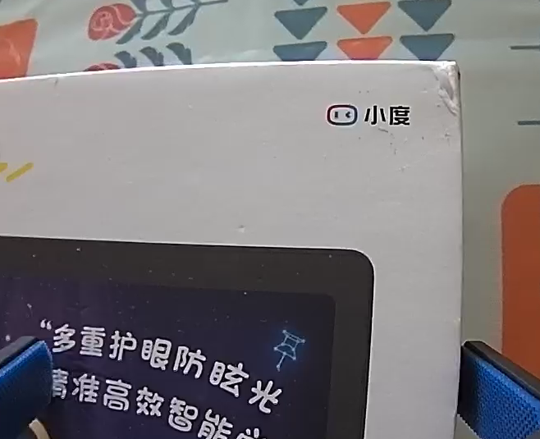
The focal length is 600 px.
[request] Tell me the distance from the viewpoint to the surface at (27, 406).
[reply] ~115 mm
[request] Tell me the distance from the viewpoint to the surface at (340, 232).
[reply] ~128 mm
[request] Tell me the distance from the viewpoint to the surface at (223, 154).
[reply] ~137 mm
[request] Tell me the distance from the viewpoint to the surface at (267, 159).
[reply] ~134 mm
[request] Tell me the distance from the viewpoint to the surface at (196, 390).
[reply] ~128 mm
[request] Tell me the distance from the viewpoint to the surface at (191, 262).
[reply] ~134 mm
